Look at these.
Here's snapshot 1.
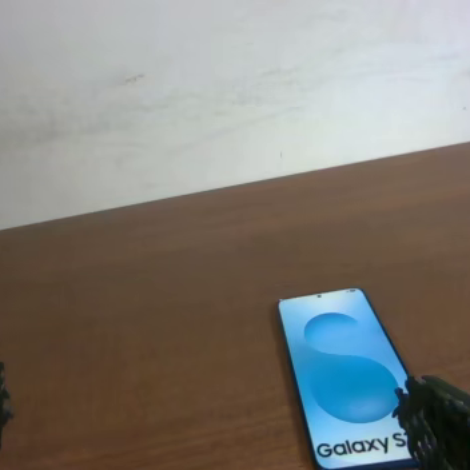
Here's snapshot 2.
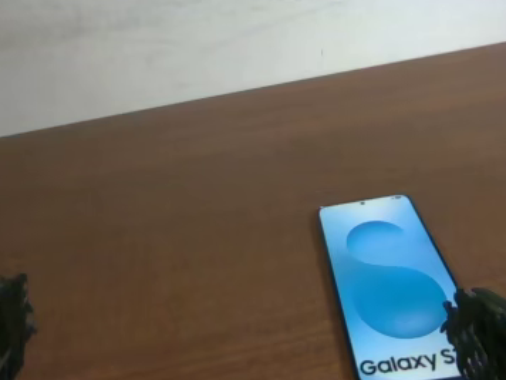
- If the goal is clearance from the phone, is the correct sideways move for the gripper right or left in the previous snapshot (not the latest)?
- Left.
